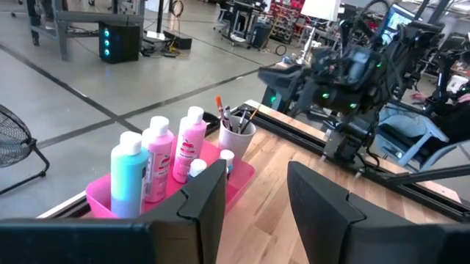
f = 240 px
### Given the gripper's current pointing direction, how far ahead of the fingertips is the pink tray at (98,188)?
21.0 centimeters.

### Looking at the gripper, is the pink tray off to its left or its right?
Left.

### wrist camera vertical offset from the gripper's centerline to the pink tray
Down 14.4 centimeters.

